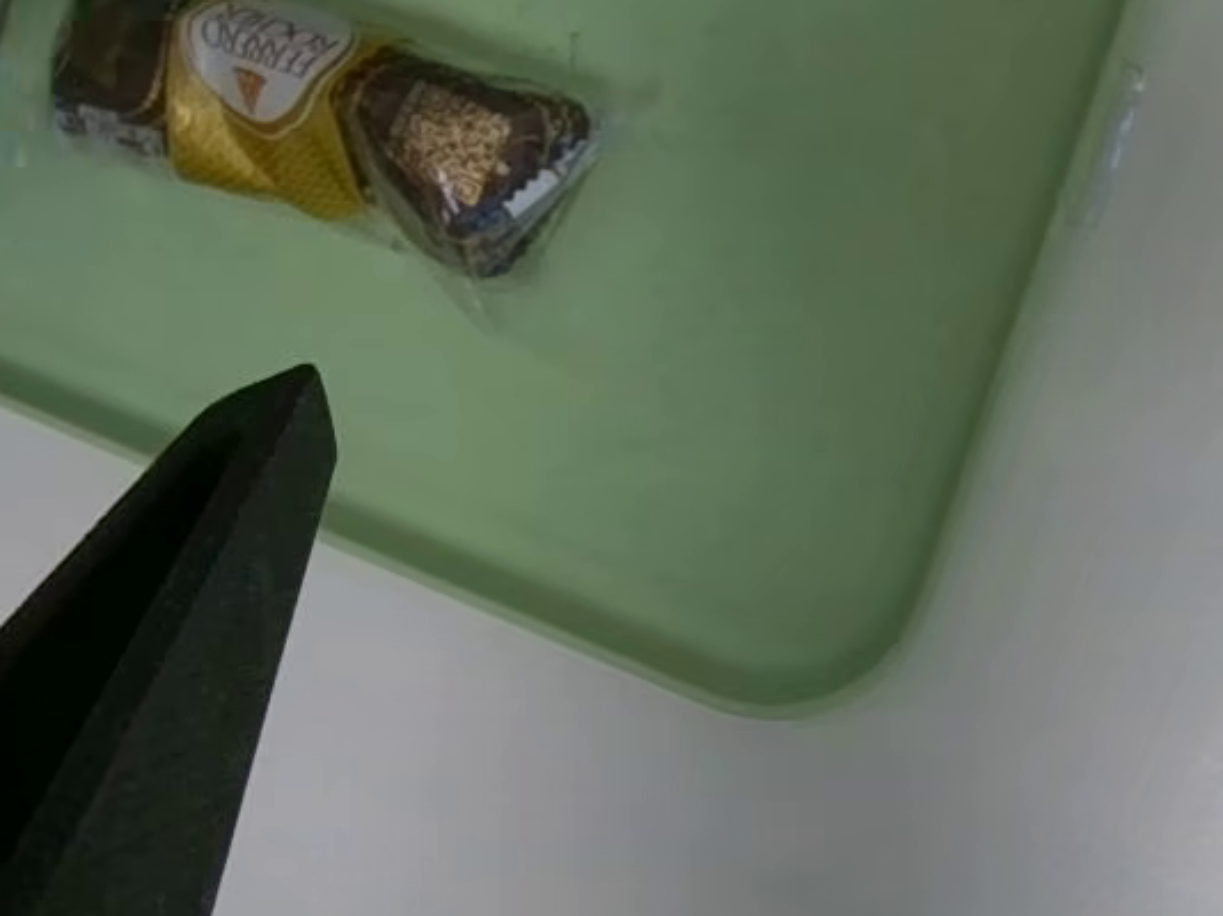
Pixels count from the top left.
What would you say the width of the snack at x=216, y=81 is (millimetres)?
39 millimetres.

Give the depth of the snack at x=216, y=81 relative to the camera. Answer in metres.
0.29 metres.

